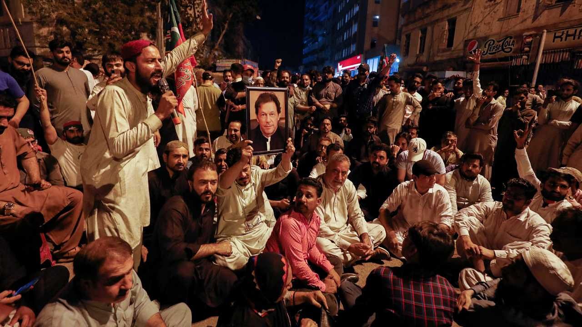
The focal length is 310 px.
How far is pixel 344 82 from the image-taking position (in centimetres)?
1010

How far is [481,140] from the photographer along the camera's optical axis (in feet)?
20.5

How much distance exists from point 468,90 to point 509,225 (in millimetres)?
4120

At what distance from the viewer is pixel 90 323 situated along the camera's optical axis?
5.67 feet

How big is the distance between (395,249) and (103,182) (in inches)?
130

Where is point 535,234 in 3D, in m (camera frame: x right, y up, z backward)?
(2.47, -0.72, -3.17)

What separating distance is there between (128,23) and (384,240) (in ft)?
58.1

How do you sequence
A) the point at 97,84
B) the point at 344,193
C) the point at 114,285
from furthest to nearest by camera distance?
the point at 97,84
the point at 344,193
the point at 114,285

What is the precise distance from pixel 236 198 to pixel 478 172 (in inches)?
135

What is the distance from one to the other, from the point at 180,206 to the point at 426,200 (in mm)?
2992

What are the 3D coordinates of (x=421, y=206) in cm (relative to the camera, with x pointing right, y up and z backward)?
(168, -56, -404)

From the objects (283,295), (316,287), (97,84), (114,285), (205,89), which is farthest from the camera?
(205,89)

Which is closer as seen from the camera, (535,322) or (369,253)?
(535,322)

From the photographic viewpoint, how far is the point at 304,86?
314 inches

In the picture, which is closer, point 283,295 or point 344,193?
point 283,295

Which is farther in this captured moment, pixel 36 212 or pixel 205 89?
pixel 205 89

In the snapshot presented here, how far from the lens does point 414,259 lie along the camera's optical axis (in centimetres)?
206

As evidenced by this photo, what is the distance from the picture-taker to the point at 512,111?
6.68 metres

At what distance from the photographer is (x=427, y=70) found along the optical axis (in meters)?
20.8

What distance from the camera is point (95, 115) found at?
2230 millimetres

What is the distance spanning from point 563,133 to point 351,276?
614cm

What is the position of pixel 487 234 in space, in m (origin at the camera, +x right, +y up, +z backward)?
(2.24, -0.81, -3.59)

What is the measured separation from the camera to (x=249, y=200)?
11.6 feet
